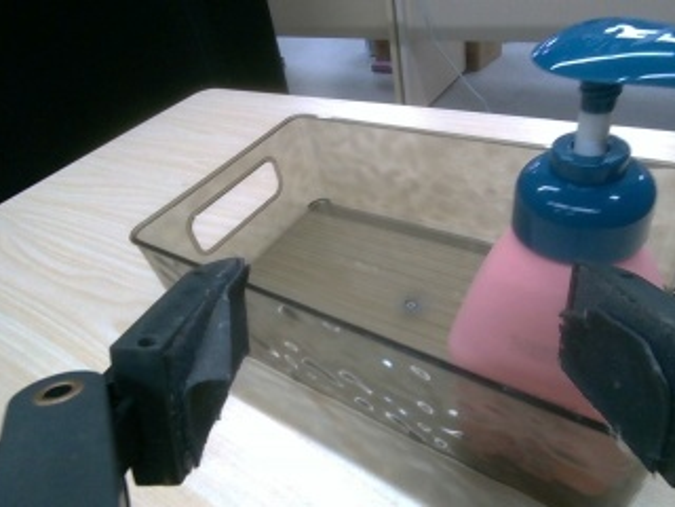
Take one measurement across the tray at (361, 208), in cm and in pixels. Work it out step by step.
True span ≈ 17.0 cm
Opposite edges: (360, 412), (492, 140)
Apparent span = √((492 − 360)² + (412 − 140)²) = 302 px
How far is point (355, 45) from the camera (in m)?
2.647
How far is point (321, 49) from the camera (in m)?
2.679
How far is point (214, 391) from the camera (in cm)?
8.0
